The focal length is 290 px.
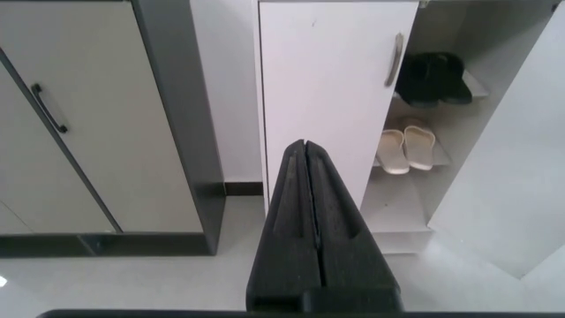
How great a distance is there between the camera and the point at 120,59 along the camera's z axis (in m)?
0.53

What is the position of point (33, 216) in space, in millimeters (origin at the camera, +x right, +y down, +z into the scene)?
(-727, 161, 872)

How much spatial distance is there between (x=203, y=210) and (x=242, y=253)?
0.27 m

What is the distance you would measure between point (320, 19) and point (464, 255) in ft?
3.18

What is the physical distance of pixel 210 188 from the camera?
3.105ft

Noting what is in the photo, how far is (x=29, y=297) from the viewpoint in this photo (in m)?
0.95

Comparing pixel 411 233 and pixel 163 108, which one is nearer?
pixel 163 108

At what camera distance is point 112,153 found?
685 mm

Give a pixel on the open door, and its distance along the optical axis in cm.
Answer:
[507,168], 66.6 cm

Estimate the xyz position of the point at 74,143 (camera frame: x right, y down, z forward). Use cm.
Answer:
(-46.7, -4.3, 66.9)

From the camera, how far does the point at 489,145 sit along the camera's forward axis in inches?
25.96

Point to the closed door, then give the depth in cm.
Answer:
(327,97), 58.1 cm

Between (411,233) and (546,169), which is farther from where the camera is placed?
(411,233)

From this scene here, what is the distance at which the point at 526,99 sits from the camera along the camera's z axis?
57.1 cm

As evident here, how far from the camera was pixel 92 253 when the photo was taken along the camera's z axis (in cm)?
101.6

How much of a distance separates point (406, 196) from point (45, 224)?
3.782 feet

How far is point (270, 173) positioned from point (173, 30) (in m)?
0.38

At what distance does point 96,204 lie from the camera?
82.2 centimetres

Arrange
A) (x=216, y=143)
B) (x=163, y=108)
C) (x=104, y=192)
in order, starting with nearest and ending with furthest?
(x=163, y=108) → (x=104, y=192) → (x=216, y=143)
